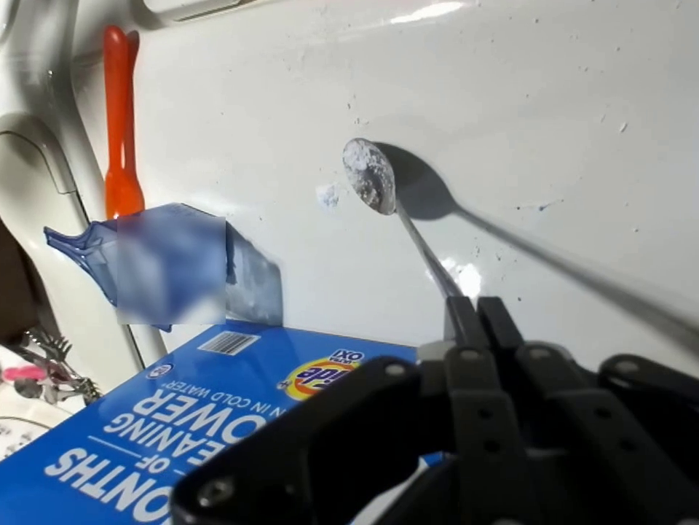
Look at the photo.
<question>How far away does the spoon @ (369, 176) sit from the point where this was shot? Measure in cm.</question>
<answer>28.5 cm.</answer>
<question>How much distance lies between the spoon @ (369, 176) and pixel (45, 439), point to point? Measure in cm.</question>
<answer>24.3 cm.</answer>
<question>What's the camera depth reading for pixel (42, 33)? Measure in cm.</question>
<answer>44.2 cm.</answer>
<question>How far into the scene is pixel (68, 475), counting from the camera? Measure in cm.</question>
<answer>28.3 cm.</answer>
<question>Could you estimate how far pixel (159, 355) is from the camera? Measure in cm.</question>
<answer>53.3 cm.</answer>
